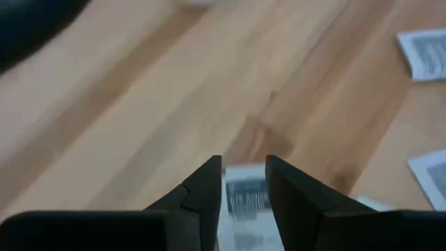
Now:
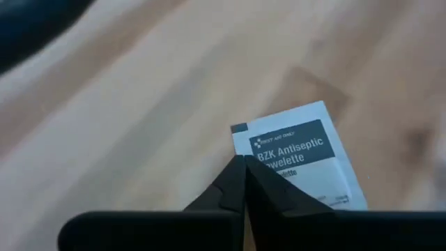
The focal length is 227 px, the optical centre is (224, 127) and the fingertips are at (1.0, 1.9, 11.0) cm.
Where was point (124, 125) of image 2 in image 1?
[117, 164]
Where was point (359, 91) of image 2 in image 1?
[302, 139]
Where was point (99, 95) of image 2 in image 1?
[98, 138]
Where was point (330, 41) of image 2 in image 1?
[284, 92]
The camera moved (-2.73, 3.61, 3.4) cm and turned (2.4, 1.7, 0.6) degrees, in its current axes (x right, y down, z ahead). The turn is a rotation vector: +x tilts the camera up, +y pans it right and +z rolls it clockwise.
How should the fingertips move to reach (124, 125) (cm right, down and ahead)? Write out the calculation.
In image 1: (117, 164)
Lens distortion: small
Corrected for the turn = (117, 164) rotated by (-2.4, -1.7, -0.6) degrees = (108, 176)
Shift in y = 176 - 125 = 51 px
Pixels from centre = 176 - 127 = 49 px
Depth = (focal length * move down - pixels from centre * move ahead) / shift = (227 * 3.61 - 49 * 3.4) / 51 = (819.47 - 166.6) / 51 = 652.87 / 51 = 12.8 cm
Right of the camera = (x - centre x) * depth / focal length = (124 - 224) * 12.8 / 227 = -5.6 cm
Down from the camera = (y - centre y) * depth / focal length = (125 - 127) * 12.8 / 227 = -0.1 cm
From the fingertips = (right, down, depth) - fingertips = (-5.6, -0.1, 12.8) - (1.0, 1.9, 11.0) = (-6.6, -2.0, 1.8) cm
Between the fingers? no
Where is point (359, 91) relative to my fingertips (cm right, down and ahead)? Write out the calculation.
In image 1: (302, 139)
Lens distortion: small
Corrected for the turn = (302, 139) rotated by (-2.4, -1.7, -0.6) degrees = (295, 148)
Shift in x = 295 - 359 = -64 px
Pixels from centre = 295 - 224 = 71 px
Depth = (focal length * move right - pixels from centre * move ahead) / shift = (227 * (-2.73) - 71 * 3.4) / (-64) = (-619.71 - 241.4) / (-64) = -861.11 / (-64) = 13.5 cm
Right of the camera = (x - centre x) * depth / focal length = (359 - 224) * 13.5 / 227 = 8.0 cm
Down from the camera = (y - centre y) * depth / focal length = (91 - 127) * 13.5 / 227 = -2.1 cm
From the fingertips = (right, down, depth) - fingertips = (8.0, -2.1, 13.5) - (1.0, 1.9, 11.0) = (7.0, -4.0, 2.5) cm
Between the fingers? no
